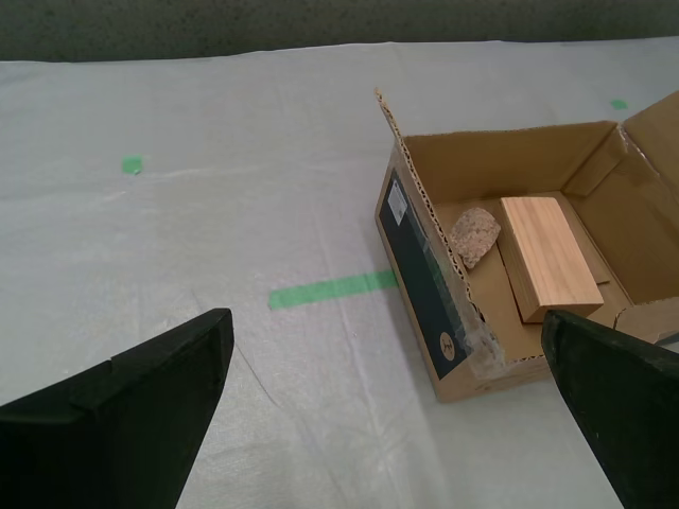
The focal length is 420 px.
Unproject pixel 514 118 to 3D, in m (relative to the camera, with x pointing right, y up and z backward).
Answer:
(0.229, 0.193, -0.573)

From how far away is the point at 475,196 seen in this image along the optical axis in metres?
0.473

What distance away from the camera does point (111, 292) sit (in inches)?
14.67

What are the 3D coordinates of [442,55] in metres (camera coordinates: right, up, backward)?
(0.144, 0.306, -0.628)

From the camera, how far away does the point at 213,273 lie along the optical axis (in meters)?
0.396

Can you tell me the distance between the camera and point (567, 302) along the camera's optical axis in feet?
1.201

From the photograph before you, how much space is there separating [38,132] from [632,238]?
25.15 inches

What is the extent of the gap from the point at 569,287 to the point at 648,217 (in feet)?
0.383

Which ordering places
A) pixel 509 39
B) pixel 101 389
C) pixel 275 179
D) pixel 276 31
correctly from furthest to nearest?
pixel 509 39 → pixel 276 31 → pixel 275 179 → pixel 101 389

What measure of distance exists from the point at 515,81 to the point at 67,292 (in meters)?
0.628

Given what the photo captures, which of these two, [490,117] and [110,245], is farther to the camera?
[490,117]

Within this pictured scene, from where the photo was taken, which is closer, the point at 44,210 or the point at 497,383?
the point at 497,383

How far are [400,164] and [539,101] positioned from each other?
398mm

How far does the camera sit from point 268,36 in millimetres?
674

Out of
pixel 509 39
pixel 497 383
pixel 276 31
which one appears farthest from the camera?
pixel 509 39

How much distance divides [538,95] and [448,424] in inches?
19.48

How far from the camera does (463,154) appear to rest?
405mm

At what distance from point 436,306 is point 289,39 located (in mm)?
560

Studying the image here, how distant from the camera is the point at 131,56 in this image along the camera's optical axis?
643mm

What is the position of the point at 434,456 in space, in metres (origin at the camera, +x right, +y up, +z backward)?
(0.070, -0.160, -0.337)

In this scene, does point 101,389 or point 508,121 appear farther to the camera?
point 508,121

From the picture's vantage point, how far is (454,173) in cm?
42.7

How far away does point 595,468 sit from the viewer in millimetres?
351
